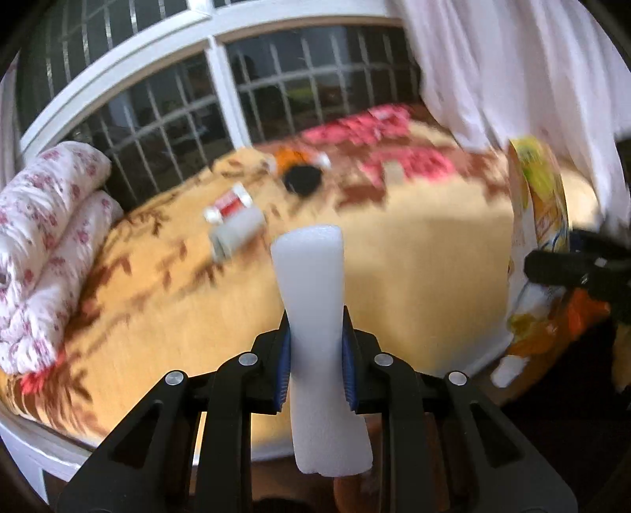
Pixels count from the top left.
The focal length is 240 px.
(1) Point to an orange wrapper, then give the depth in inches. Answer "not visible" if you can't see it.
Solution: (294, 158), 16 inches
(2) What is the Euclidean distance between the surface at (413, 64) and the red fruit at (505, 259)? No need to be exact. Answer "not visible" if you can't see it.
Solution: not visible
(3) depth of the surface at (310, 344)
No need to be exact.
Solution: That's 4 inches.
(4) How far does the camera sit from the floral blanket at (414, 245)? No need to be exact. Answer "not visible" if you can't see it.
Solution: Depth: 11 inches.
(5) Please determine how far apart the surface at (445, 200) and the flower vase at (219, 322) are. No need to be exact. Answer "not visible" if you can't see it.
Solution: not visible
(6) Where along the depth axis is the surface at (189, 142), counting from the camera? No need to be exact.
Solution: That's 27 inches.
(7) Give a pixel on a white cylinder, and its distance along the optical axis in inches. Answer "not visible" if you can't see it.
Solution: (237, 233), 12 inches
